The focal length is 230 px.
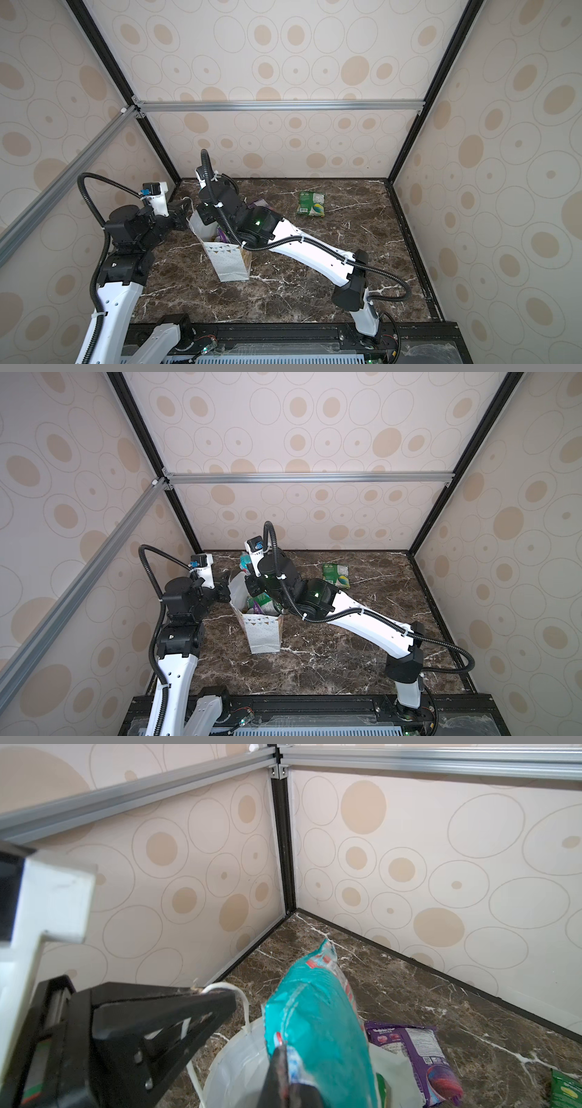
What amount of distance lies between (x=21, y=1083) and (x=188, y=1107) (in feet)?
1.388

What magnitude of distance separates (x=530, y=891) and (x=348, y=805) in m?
0.372

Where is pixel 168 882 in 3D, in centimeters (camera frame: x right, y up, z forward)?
(-24.8, 8.3, 46.9)

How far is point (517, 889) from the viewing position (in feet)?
1.395

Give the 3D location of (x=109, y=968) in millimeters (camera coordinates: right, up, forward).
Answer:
(-342, -75, 436)

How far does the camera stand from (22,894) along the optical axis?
8.2 centimetres

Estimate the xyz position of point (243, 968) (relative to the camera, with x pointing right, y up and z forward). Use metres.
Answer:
(-0.129, -0.107, 0.635)

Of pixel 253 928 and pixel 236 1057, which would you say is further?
pixel 253 928

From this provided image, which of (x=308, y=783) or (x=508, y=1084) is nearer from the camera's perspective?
(x=508, y=1084)

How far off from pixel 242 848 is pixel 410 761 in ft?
1.274

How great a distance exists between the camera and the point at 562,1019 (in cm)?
48.9

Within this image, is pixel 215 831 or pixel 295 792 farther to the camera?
pixel 295 792

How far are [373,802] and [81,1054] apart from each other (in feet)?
1.837

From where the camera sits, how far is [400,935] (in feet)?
2.077

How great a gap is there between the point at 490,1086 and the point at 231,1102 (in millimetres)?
457

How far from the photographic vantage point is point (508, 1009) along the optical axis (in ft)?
1.664

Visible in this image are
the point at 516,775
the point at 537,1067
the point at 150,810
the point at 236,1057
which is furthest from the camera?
the point at 537,1067

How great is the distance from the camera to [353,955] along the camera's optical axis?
63.7 centimetres

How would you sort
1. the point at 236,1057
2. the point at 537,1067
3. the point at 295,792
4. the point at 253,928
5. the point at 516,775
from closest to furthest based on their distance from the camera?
the point at 236,1057
the point at 516,775
the point at 537,1067
the point at 295,792
the point at 253,928

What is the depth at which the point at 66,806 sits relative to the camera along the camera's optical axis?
29.9 cm

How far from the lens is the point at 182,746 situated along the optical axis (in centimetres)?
40.6

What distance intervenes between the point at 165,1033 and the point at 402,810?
0.524 metres

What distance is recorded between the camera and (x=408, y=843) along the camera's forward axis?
1.627 ft
